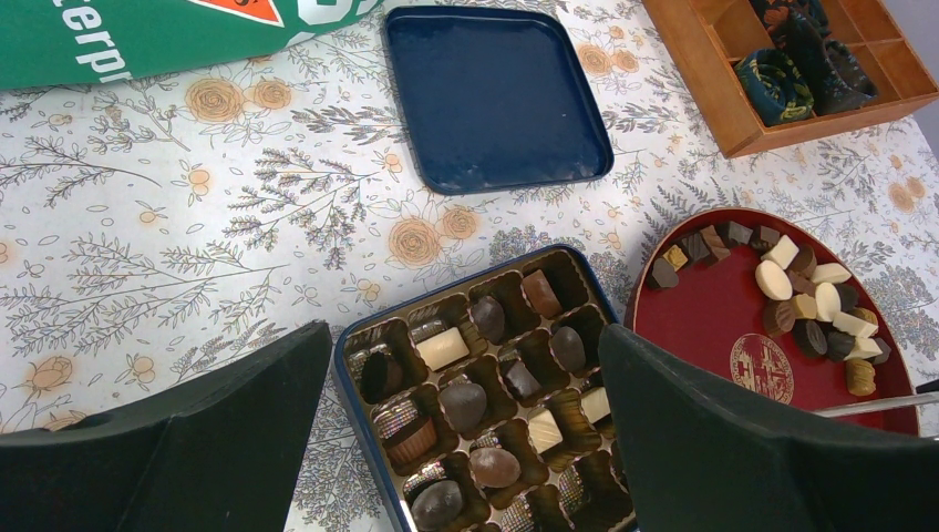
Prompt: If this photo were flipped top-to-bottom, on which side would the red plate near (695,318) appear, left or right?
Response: right

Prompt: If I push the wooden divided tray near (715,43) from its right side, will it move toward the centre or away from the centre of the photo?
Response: toward the centre

